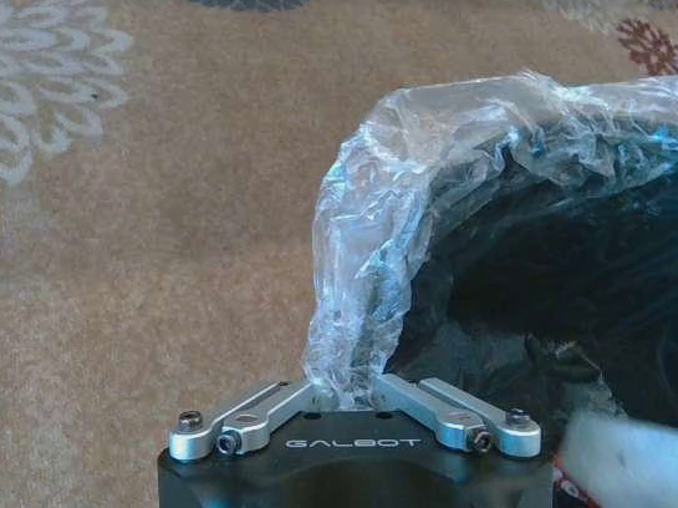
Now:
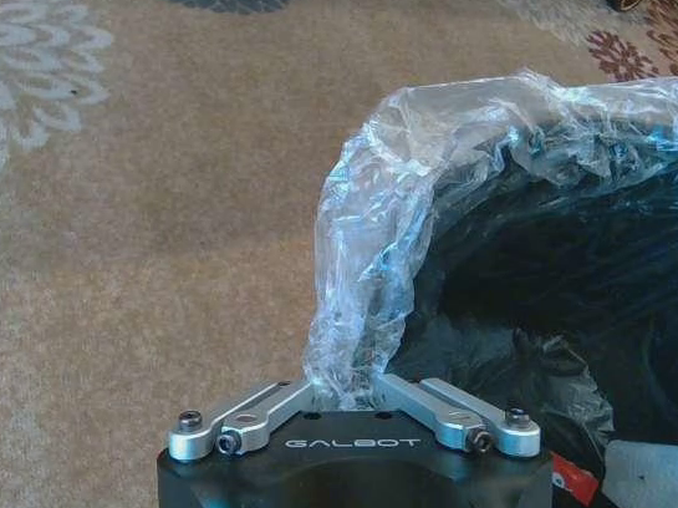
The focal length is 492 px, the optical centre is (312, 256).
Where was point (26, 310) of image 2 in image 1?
[51, 319]
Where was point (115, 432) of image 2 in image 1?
[140, 442]
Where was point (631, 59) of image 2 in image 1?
[663, 48]
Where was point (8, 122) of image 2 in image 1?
[30, 128]
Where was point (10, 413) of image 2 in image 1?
[37, 423]
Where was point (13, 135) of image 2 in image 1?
[35, 141]
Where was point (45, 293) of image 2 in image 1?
[69, 301]
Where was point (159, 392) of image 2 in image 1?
[185, 401]
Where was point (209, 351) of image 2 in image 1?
[234, 359]
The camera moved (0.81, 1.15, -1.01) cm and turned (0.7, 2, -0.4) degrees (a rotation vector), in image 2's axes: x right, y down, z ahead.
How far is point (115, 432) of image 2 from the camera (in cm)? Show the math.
In image 1: (140, 442)
Lens distortion: small
Without the rotation = (140, 442) rotated by (-0.7, -2, 0.4) degrees = (118, 450)
Disparity in y = 450 - 432 = 18 px
Pixels from centre = 450 - 256 = 194 px
Depth = (focal length * move down - pixels from centre * move ahead) / disparity = (492 * 1.15 - 194 * (-1.01)) / 18 = (565.8 - (-195.94)) / 18 = 761.74 / 18 = 42.3 cm
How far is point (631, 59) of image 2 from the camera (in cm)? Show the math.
In image 1: (663, 48)
Lens distortion: small
Without the rotation = (663, 48) rotated by (-0.7, -2, 0.4) degrees = (637, 62)
Disparity in x = 637 - 631 = 6 px, too small to triangulate
Depth: about 110.5 cm
